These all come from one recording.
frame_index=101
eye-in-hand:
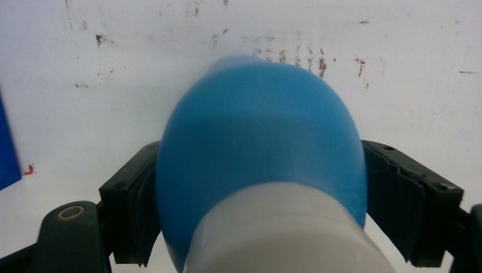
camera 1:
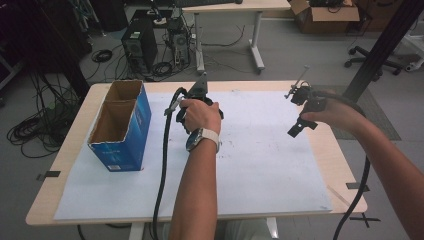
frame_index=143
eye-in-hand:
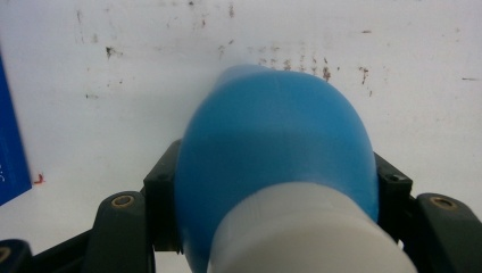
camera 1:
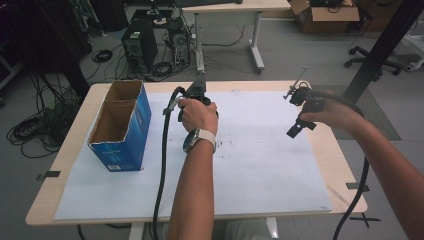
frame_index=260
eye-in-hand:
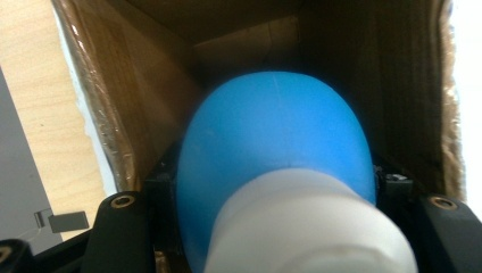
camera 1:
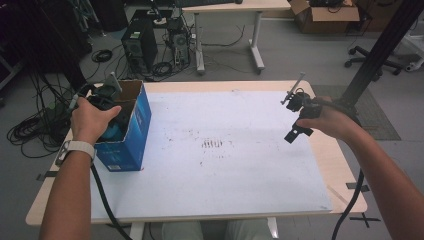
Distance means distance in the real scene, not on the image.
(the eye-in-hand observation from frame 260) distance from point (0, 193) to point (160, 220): 36cm.
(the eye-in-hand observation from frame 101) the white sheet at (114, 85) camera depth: 20cm.
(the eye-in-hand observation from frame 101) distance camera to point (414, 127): 23cm.
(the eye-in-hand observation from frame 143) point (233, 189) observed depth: 7cm.
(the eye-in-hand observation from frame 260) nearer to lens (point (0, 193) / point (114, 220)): Point (114, 220).
